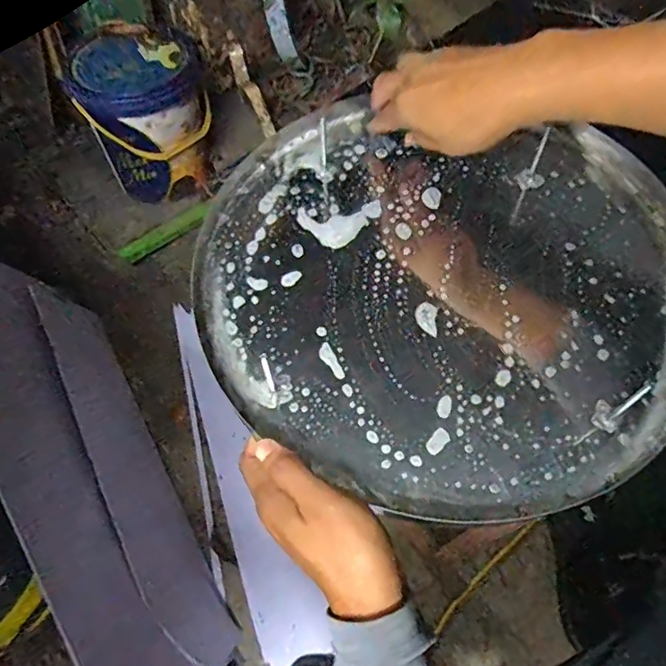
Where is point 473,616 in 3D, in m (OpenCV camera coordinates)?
(0.227, 0.458, 0.851)

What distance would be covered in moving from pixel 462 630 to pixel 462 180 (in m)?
0.714

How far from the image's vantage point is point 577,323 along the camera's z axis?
418 mm

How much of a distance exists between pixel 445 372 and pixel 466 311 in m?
0.057

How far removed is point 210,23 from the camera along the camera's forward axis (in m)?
1.031

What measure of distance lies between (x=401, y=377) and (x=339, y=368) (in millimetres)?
48

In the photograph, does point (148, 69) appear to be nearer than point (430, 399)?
No

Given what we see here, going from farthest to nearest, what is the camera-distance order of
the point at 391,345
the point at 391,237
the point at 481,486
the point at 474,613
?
1. the point at 474,613
2. the point at 391,237
3. the point at 391,345
4. the point at 481,486

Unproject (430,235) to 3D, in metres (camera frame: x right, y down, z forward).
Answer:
(0.086, -0.086, 0.464)

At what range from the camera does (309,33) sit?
3.890 ft

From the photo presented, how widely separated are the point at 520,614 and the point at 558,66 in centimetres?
83.0

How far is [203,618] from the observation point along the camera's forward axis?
0.835 m

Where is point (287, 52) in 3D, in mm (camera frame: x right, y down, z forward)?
(-94, -574, 1080)

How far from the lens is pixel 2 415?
71.0 cm

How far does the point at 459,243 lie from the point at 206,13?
0.853m

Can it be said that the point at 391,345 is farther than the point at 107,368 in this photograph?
No

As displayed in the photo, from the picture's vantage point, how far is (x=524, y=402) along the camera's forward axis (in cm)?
39.1

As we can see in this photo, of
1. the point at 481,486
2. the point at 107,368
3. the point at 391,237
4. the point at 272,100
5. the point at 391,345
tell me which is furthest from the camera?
the point at 272,100

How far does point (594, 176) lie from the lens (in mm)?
481

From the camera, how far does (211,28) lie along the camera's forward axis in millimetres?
1036

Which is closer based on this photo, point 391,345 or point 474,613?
point 391,345

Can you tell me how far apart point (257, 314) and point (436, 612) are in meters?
0.659

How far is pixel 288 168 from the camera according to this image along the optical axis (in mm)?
502
